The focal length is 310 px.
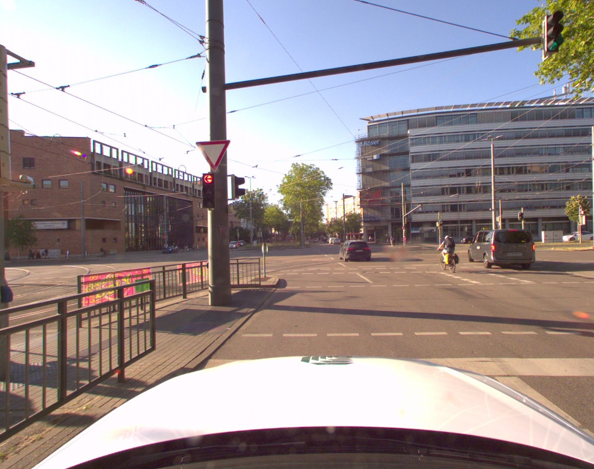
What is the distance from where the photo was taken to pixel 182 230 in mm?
77622

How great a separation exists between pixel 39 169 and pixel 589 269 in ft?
235

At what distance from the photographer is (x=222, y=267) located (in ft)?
25.3

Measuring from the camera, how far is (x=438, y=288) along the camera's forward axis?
903 cm

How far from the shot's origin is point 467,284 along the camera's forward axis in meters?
9.49

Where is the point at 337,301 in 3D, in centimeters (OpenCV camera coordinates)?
(104, 165, 769)

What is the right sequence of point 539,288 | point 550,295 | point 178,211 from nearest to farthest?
point 550,295 < point 539,288 < point 178,211

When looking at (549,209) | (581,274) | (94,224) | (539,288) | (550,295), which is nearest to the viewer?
(550,295)

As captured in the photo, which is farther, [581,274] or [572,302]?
[581,274]

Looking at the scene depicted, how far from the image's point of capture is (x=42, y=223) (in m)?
56.1

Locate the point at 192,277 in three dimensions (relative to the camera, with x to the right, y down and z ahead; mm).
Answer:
(-2959, 1235, 9297)

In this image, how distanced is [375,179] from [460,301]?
191 ft

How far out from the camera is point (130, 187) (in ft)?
217

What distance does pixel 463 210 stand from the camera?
5612 centimetres

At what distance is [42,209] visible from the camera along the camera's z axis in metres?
56.0

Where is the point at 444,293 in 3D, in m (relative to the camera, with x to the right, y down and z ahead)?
(4.12, 1.60, 8.30)

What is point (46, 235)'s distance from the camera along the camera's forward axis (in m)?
56.0

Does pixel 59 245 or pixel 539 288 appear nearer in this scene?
pixel 539 288

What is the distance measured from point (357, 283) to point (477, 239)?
31.1 feet

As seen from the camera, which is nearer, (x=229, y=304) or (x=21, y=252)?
(x=229, y=304)

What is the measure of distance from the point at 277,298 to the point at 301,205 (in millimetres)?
64520

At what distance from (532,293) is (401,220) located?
54.9 metres

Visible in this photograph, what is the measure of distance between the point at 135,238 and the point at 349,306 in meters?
67.5
